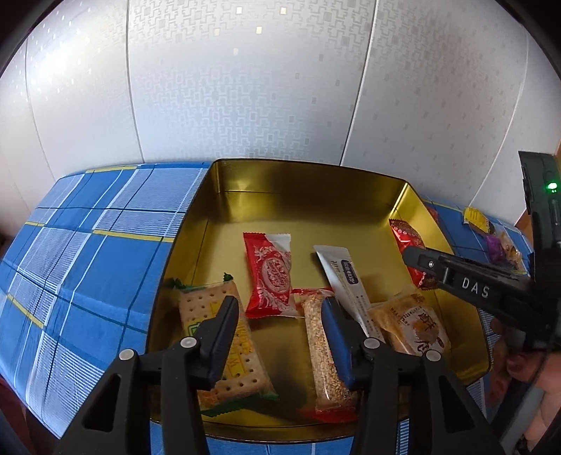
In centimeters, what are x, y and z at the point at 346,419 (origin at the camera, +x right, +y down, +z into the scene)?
(4.6, 13.1, 9.9)

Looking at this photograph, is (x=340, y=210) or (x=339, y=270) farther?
(x=340, y=210)

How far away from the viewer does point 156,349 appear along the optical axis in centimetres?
11.2

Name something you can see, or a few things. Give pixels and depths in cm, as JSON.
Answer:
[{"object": "cracker pack", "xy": [247, 363], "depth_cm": 12.5}]

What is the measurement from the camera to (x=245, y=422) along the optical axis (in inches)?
4.28

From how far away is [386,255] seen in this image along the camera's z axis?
0.240m

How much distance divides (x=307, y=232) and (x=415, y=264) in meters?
0.130

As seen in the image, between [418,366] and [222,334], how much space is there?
0.270ft

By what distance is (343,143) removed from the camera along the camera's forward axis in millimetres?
352

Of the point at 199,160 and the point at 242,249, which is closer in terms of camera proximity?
the point at 242,249

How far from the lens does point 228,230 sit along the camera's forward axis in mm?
243

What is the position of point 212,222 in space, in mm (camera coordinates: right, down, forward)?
(-82, -7, 250)

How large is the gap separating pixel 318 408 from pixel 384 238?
0.221 m

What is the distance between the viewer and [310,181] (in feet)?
0.943

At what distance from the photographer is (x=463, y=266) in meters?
0.097

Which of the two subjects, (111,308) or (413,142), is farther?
(413,142)

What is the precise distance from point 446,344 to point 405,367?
0.461 feet

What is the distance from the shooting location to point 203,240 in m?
0.229
